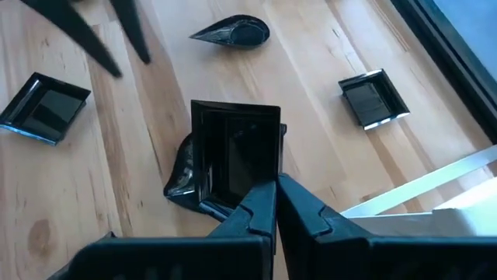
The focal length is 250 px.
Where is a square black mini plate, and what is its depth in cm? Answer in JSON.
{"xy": [42, 110], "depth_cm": 24.6}
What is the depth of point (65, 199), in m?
0.230
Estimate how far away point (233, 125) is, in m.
0.121
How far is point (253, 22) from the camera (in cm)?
30.5
